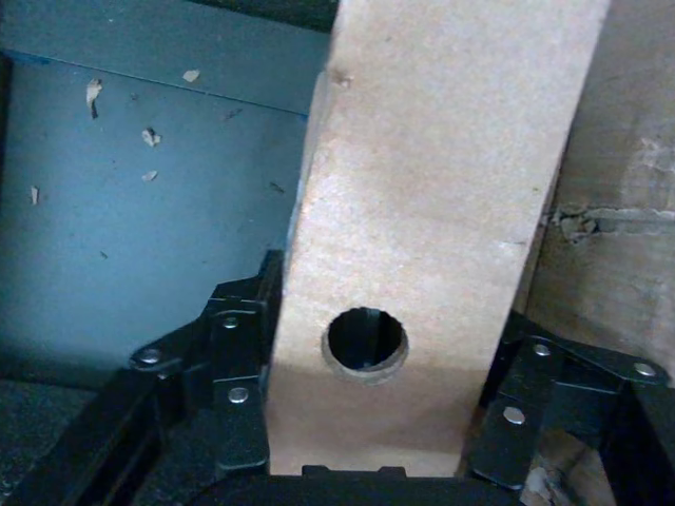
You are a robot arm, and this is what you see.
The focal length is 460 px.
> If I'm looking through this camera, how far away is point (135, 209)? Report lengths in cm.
about 23.0 centimeters
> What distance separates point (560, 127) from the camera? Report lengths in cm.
about 10.7 centimeters
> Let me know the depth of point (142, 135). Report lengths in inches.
about 8.7 inches
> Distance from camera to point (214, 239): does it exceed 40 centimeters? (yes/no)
no
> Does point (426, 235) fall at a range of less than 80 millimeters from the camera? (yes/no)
no
